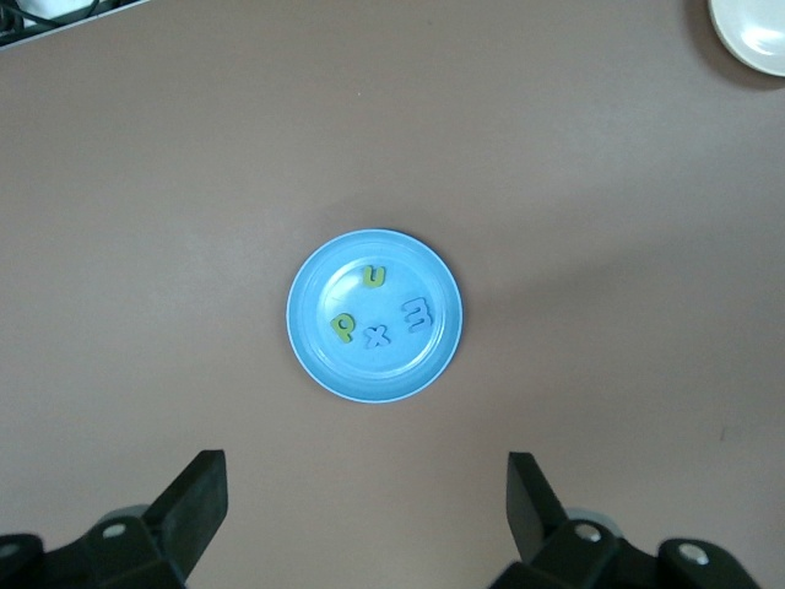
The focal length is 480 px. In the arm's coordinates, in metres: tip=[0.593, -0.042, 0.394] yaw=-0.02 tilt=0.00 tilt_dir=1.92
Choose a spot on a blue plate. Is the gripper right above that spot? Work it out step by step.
Blue plate: at (374, 312)
Spot straight below the gripper: (388, 324)
Gap right in the picture ≈ -0.016 m
Gap up in the picture ≈ 0.014 m
Picture right, in the arm's axes = (cos(yaw), sin(yaw)) = (cos(-0.02), sin(-0.02)) = (1.000, -0.020)
Picture up, in the arm's axes = (-sin(yaw), cos(yaw)) = (0.020, 1.000)
Move = gap right × picture right + gap up × picture up = -0.016 × (1.000, -0.020) + 0.014 × (0.020, 1.000) = (-0.016, 0.014) m
New position = tip + move = (0.593, -0.042) + (-0.016, 0.014) = (0.577, -0.028) m
Length of the move = √((-0.016)² + 0.014²) = 0.021 m
Lined up (within 0.02 m)? 0.021 ≥ 0.02, so no
